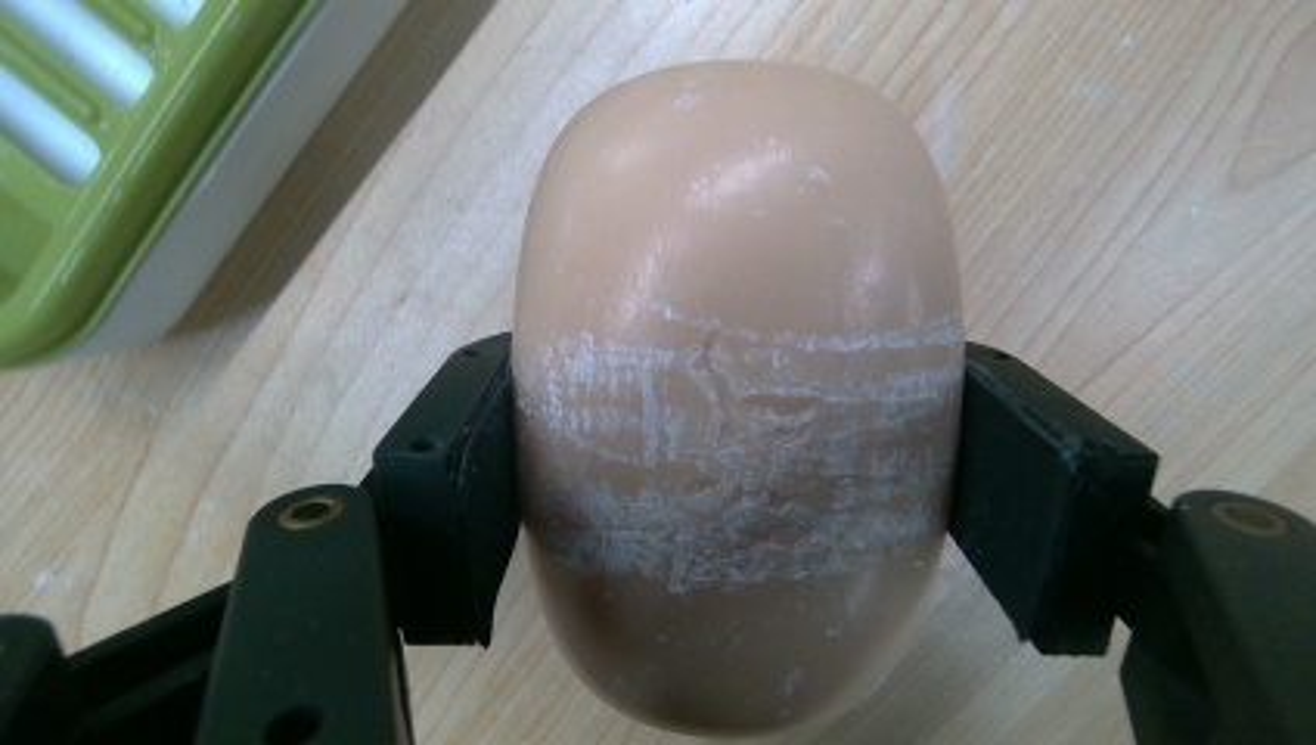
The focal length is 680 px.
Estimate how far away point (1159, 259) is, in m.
0.13
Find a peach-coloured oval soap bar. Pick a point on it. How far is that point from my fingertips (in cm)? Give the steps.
Where the fingertips would meet: at (715, 417), depth ~ 11.4 cm
Peach-coloured oval soap bar: at (737, 336), depth ~ 6.3 cm
Ahead = object depth - fingertip depth = 6.3 - 11.4 = -5.1 cm
Right of the fingertips ~ -0.2 cm
Down from the fingertips ~ -1.1 cm
Distance = sqrt(ahead**2 + right**2 + down**2) = sqrt((-5.1)**2 + (-0.2)**2 + (-1.1)**2) = 5.2 cm
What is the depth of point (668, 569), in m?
0.07
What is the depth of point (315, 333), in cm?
13.2
